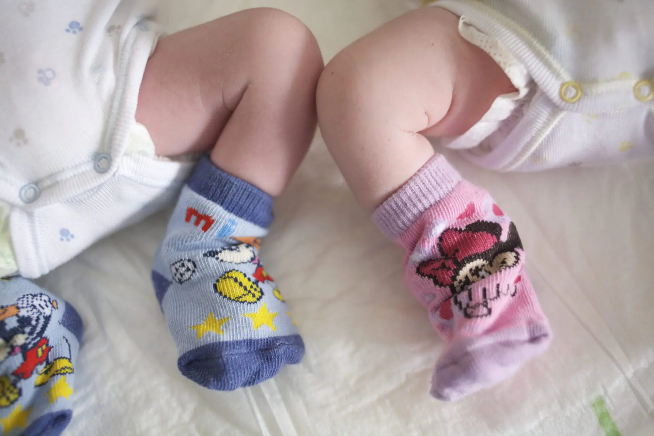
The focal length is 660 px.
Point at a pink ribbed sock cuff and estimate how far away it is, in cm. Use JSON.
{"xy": [416, 197], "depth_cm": 27.5}
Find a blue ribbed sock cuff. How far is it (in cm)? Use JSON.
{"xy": [231, 193], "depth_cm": 28.7}
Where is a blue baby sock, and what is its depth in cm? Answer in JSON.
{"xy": [223, 285], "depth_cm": 27.9}
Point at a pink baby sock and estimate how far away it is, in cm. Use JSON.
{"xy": [465, 278], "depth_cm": 26.6}
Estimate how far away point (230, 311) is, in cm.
27.4
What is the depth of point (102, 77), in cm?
27.7
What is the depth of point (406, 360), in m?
0.29
